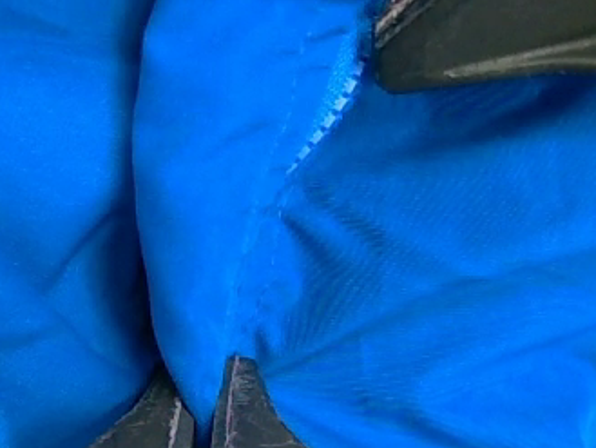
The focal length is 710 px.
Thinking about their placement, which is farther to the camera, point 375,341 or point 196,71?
point 375,341

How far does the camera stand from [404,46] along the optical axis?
0.398 ft

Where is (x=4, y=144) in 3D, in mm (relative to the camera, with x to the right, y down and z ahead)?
(-48, -13, 114)

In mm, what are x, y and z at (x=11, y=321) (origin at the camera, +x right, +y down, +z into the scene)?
(-49, 17, 118)

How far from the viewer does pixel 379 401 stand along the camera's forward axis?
0.151m

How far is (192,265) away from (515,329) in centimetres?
8.1

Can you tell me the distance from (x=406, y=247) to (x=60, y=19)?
0.078 meters

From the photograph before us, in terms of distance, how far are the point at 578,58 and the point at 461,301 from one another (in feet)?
0.177

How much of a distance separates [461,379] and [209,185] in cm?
7.6

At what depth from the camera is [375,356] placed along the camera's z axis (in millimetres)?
149

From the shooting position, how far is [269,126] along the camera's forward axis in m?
0.124

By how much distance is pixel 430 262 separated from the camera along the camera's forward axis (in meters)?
0.150

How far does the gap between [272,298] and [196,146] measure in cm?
3.9

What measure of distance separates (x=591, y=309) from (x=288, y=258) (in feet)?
0.259

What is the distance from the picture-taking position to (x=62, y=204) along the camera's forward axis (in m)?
0.119

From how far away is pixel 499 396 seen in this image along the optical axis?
0.164m

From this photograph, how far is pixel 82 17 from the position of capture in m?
0.121

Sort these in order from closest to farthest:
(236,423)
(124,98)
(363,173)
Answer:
1. (236,423)
2. (124,98)
3. (363,173)

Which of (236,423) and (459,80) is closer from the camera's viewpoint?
(236,423)

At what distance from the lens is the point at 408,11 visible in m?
0.119

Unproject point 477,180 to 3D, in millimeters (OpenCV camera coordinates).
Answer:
(37, -9, 152)

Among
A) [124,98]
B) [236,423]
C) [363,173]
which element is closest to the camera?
[236,423]

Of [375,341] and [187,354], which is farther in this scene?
[375,341]
